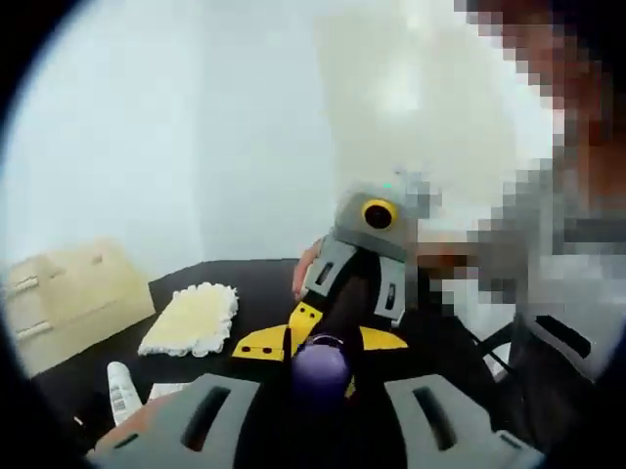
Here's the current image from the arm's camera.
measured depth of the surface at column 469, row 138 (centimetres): 42.3
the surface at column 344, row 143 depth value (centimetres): 51.7
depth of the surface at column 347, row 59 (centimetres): 45.5
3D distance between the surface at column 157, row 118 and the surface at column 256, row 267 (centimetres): 58.9
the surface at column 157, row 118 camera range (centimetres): 43.9
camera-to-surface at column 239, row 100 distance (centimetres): 56.0
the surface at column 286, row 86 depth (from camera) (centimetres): 51.9
